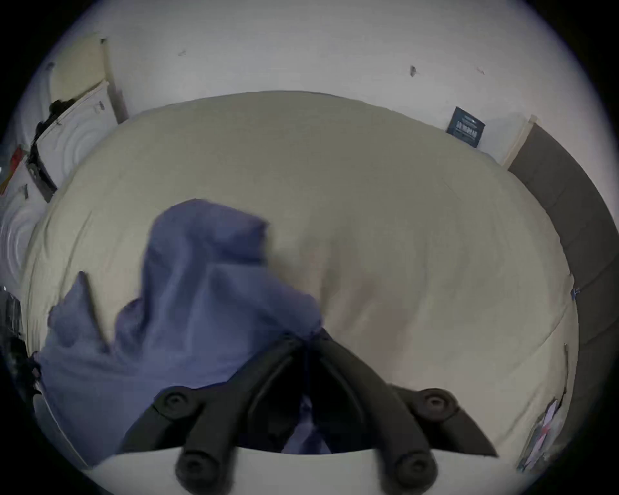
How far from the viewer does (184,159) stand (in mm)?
217

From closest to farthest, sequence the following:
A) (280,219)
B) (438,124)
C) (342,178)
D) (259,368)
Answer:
(259,368)
(280,219)
(342,178)
(438,124)

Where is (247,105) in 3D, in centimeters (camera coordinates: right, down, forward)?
(-18.0, -41.1, 40.3)

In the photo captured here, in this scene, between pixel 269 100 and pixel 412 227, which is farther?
pixel 269 100

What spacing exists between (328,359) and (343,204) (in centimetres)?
16.1

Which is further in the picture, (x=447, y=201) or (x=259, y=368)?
(x=447, y=201)

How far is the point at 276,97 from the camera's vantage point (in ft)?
1.603

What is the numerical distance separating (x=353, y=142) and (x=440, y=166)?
0.233 m

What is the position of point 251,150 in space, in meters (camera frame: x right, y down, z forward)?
(-0.086, -0.145, 0.240)

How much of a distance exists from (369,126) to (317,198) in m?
0.362

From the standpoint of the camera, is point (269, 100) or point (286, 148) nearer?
point (286, 148)

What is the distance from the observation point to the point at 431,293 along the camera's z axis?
0.512 feet

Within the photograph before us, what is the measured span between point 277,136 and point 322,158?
0.102 metres

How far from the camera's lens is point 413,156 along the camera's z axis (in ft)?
1.068

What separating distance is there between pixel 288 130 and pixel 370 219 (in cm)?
24.4

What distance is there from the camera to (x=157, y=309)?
110 mm

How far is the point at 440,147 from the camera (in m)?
0.456

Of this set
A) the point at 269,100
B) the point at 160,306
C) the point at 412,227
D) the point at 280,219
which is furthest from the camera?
the point at 269,100

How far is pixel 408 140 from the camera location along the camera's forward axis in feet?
1.298

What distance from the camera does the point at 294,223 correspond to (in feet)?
0.575

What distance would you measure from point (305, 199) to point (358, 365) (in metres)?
0.165

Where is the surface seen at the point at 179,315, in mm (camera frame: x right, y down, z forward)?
(-99, 51, 111)

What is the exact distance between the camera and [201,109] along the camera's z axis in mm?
384
